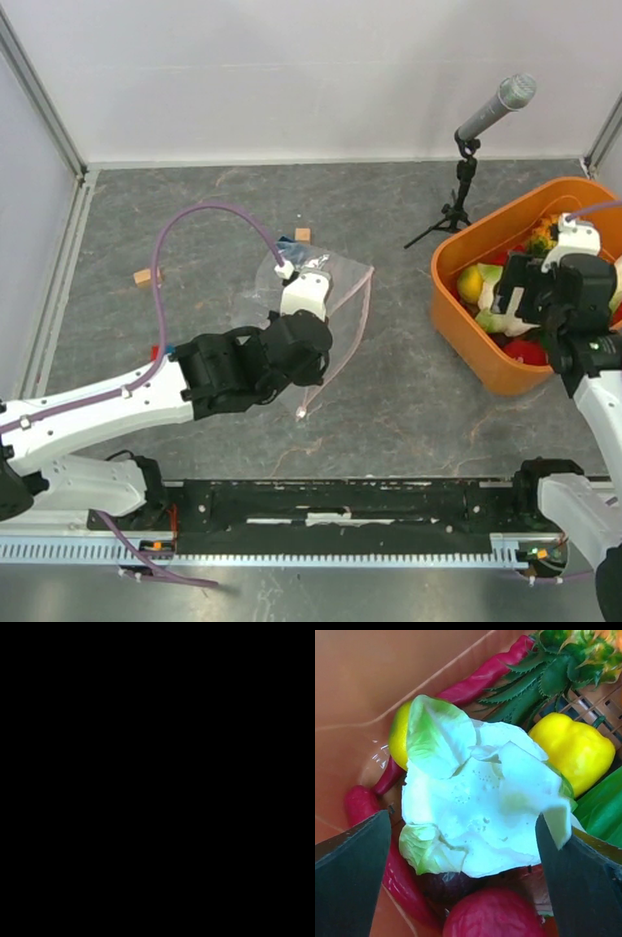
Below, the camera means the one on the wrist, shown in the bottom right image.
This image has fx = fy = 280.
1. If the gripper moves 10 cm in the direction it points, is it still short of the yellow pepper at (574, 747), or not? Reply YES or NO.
NO.
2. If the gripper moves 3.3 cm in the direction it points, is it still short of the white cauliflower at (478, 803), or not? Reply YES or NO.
NO.
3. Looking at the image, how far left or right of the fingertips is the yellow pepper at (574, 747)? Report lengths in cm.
right 8.2
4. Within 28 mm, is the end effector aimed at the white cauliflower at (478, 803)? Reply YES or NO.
YES.
